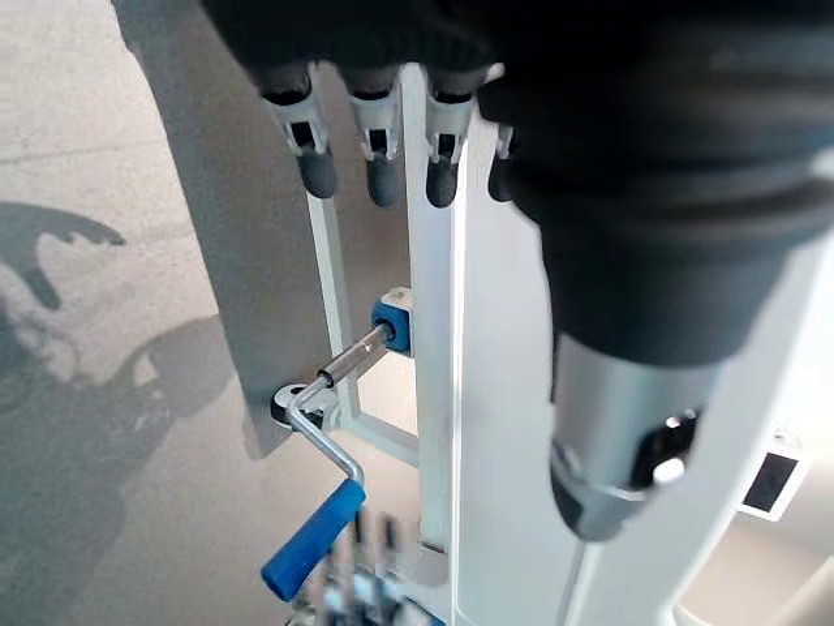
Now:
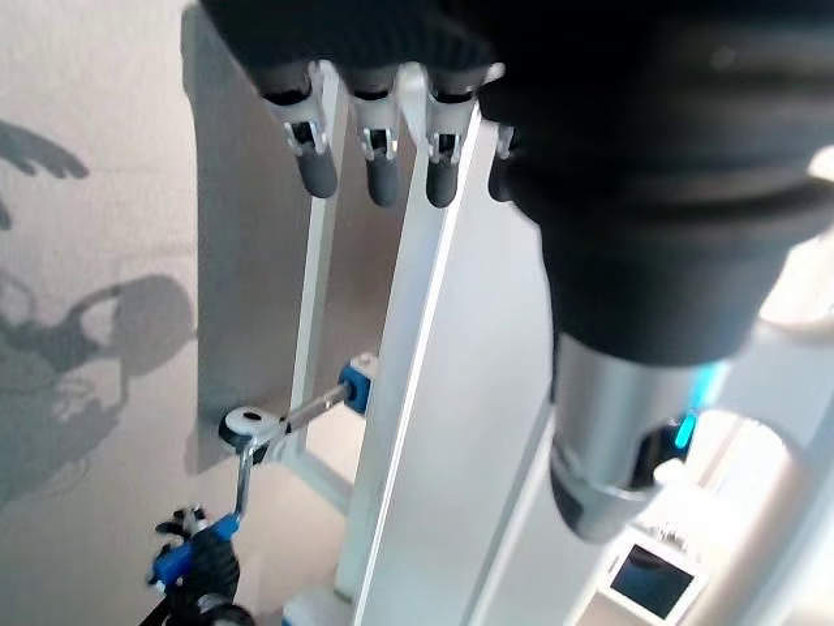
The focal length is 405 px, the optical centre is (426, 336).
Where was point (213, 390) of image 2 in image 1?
[254, 374]
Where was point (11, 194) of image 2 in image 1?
out of view
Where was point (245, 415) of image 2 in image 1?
[292, 391]
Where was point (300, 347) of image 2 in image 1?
[327, 308]
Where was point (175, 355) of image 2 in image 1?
[204, 344]
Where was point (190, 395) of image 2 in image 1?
[233, 383]
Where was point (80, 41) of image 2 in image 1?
out of view
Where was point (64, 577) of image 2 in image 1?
[163, 580]
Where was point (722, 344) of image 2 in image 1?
on the gripper
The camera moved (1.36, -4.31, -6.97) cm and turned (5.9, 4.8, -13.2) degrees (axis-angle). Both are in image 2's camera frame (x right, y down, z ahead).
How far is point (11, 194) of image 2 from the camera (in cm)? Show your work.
In image 1: out of view, so can't triangulate
Depth ~ 46.5 cm
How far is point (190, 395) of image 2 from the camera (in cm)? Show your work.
In image 1: (233, 383)
Lens distortion: small
With the camera's turn undone = (233, 383) rotated by (-5.9, -4.8, 13.2) degrees = (176, 376)
Disparity in y = 376 - 395 = -19 px
Pixels from centre = 376 - 336 = 40 px
Depth = (focal length * move down - pixels from centre * move ahead) / disparity = (405 * (-4.31) - 40 * (-6.97)) / (-19) = (-1745.55 - (-278.8)) / (-19) = -1466.75 / (-19) = 77.2 cm
